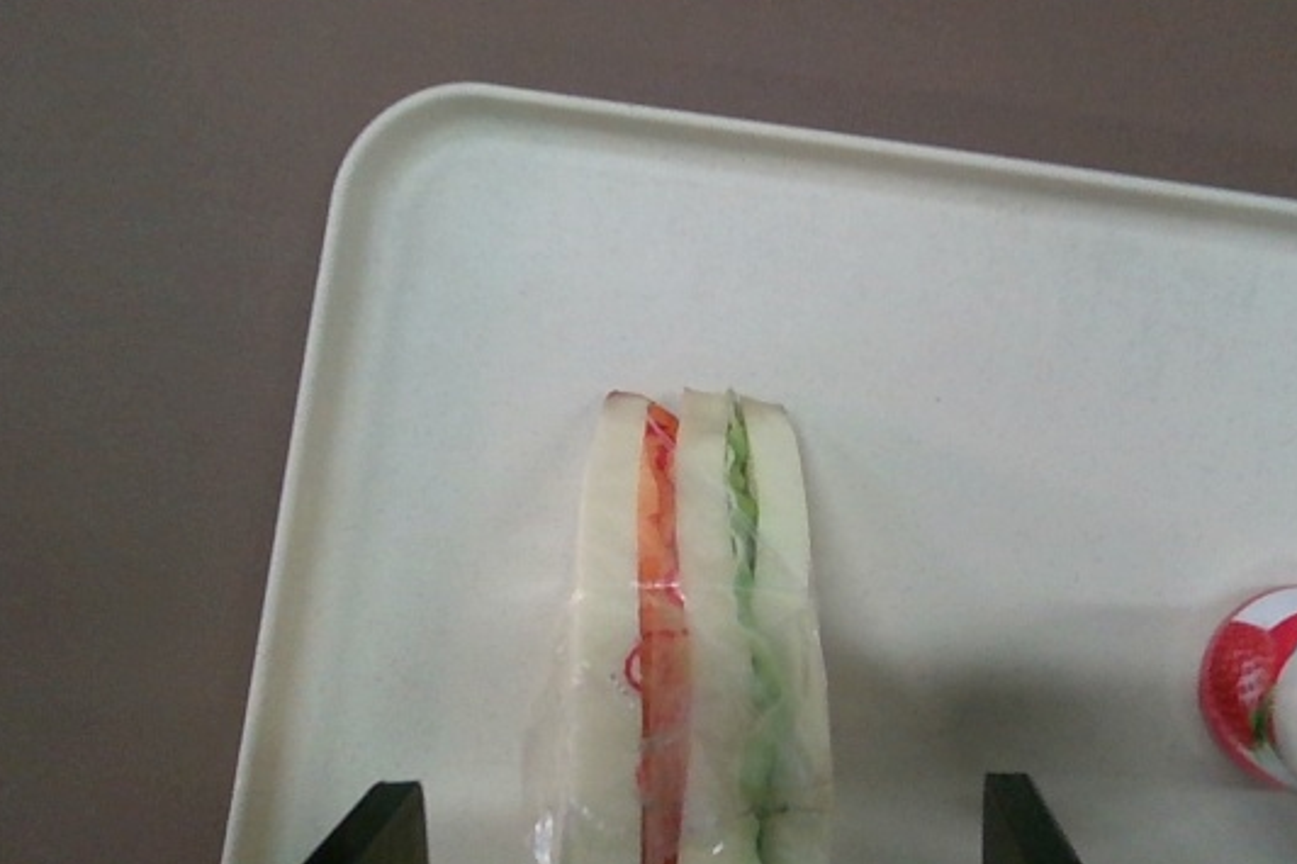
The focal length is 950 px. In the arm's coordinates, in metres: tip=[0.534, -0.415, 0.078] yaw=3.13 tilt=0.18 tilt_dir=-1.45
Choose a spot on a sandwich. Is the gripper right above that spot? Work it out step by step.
Sandwich: at (689, 699)
Going straight down, the gripper lands at: (699, 747)
Offset right in the image: about -0.001 m
Offset up in the image: about 0.008 m
Image right, in the arm's axes = (cos(yaw), sin(yaw)) = (cos(3.13), sin(3.13)) = (-1.000, 0.012)
Image up, in the arm's axes = (-sin(yaw), cos(yaw)) = (-0.012, -1.000)
Move = offset right * image right + offset up * image up = -0.001 * (-1.000, 0.012) + 0.008 * (-0.012, -1.000) = (0.001, -0.008) m
New position = tip + move = (0.534, -0.415) + (0.001, -0.008) = (0.535, -0.423) m
Distance to move = sqrt(0.001^2 + (-0.008)^2) = 0.008 m
Lined up (within 0.02 m)? 0.008 < 0.02, so yes
